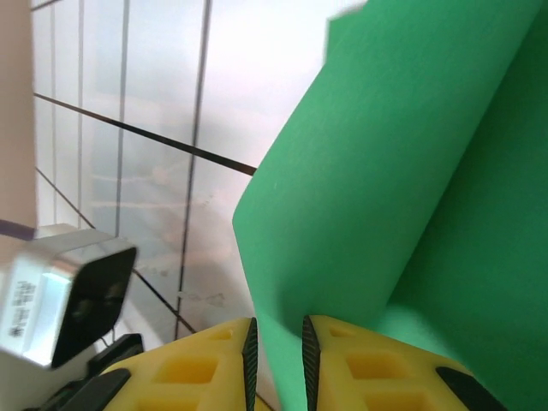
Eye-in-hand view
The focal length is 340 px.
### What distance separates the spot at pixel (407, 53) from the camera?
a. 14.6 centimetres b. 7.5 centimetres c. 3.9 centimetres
b.

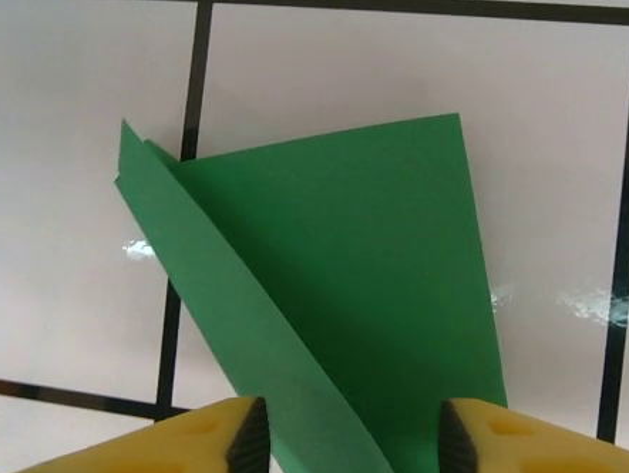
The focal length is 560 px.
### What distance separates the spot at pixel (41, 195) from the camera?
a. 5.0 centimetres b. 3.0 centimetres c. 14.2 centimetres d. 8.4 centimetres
c.

